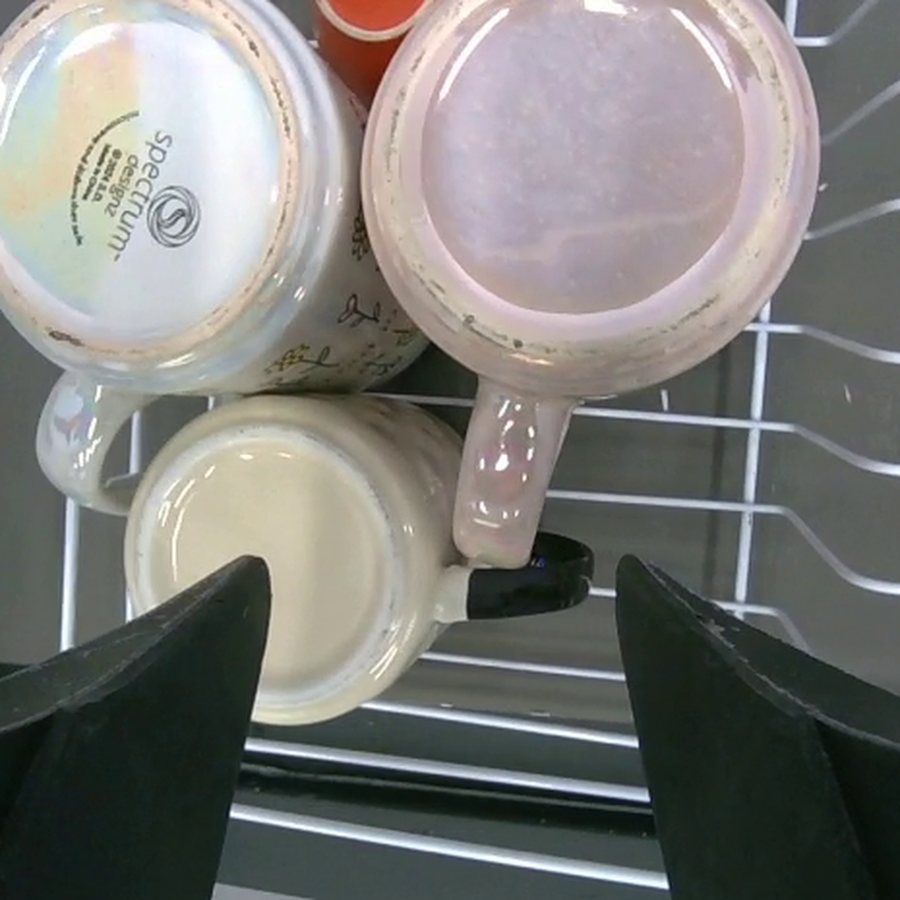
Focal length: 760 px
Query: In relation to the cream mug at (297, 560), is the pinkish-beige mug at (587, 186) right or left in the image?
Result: right
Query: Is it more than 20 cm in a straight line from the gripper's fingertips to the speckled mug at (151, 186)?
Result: no
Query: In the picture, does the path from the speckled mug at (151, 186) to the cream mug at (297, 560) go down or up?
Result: down
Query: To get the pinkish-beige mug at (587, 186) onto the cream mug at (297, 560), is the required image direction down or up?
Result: down
